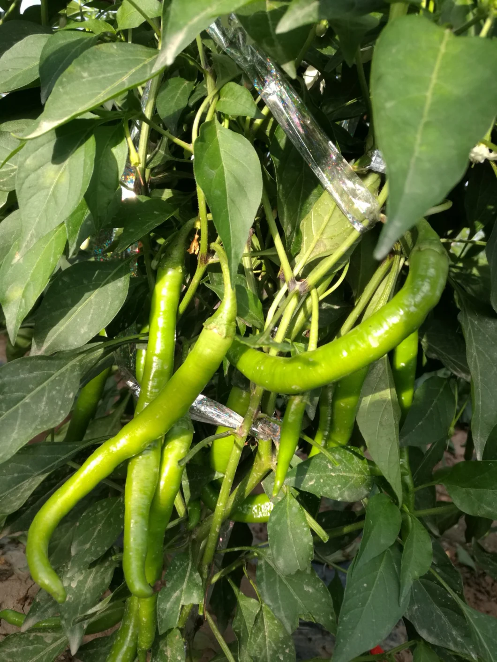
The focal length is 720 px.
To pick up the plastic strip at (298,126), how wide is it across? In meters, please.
Something like 0.018 m.
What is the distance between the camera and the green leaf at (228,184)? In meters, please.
About 0.391 m.
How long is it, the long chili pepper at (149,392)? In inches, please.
It comes to about 9.4 in.
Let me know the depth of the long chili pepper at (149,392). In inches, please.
Somewhere near 18.4 in.
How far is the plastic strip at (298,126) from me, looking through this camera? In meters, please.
Close to 0.428 m.
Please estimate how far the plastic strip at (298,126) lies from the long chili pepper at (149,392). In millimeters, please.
The distance is about 191 mm.
